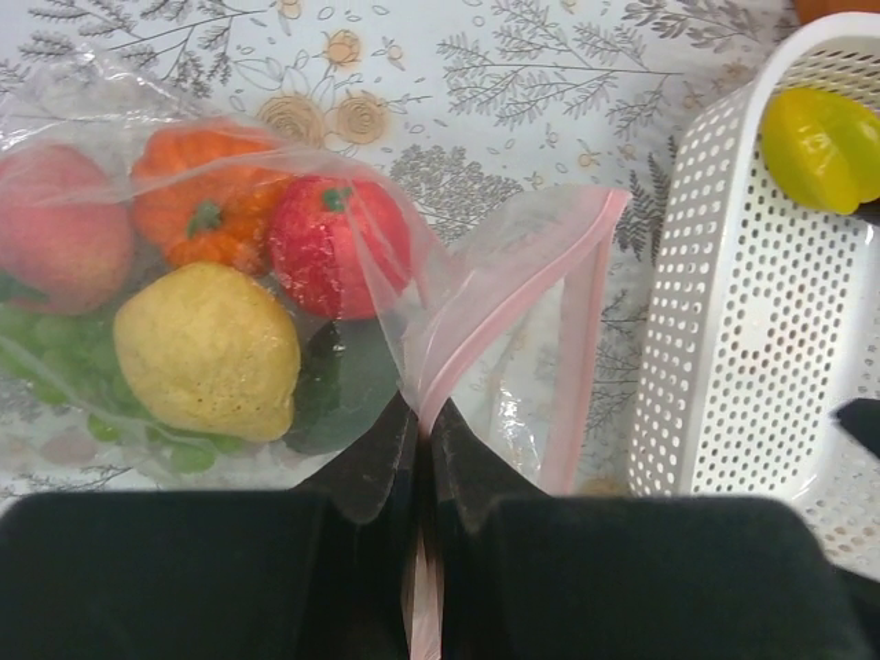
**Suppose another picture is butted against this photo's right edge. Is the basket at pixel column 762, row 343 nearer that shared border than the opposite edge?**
yes

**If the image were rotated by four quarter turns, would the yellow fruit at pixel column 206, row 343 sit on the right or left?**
left

